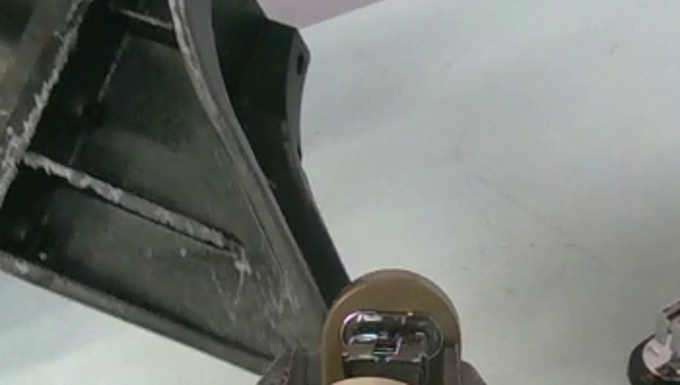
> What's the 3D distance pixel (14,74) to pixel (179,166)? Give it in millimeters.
Around 39 mm.
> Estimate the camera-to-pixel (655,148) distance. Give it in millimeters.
Around 509 mm.
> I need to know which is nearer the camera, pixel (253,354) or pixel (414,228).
Pixel (253,354).
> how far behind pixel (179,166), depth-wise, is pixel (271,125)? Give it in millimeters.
Around 78 mm.
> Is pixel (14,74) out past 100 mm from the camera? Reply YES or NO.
YES.
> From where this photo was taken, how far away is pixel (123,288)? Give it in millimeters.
Around 185 mm.
